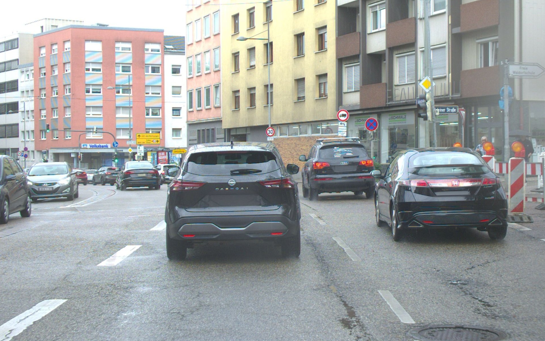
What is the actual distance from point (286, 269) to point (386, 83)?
127ft

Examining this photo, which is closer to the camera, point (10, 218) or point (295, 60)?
point (10, 218)

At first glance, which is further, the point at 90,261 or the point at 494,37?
the point at 494,37

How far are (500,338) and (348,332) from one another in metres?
1.26

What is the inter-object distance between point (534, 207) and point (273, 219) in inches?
302

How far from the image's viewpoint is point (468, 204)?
47.1ft

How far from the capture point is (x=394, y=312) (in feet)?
30.4

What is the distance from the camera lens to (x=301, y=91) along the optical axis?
2417 inches

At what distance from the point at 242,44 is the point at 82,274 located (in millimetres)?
59922

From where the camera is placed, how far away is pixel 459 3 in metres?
43.9

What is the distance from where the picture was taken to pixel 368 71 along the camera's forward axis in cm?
5327

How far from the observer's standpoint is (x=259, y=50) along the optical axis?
68831 mm

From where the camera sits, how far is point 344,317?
29.4 ft

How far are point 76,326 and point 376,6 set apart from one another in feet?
148

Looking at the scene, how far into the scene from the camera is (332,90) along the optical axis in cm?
5753

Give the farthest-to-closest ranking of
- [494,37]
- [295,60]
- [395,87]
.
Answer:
[295,60]
[395,87]
[494,37]

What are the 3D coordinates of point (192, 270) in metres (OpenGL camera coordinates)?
(-1.02, -1.26, -12.43)

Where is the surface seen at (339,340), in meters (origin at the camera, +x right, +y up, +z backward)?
(0.54, -1.36, -7.92)

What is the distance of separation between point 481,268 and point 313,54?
157ft

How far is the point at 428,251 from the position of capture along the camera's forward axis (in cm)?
1415

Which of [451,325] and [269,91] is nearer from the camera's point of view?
[451,325]

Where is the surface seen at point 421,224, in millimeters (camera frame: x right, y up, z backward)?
(2218, -792, -14505)

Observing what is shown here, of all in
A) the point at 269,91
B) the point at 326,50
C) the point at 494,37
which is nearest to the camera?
the point at 494,37
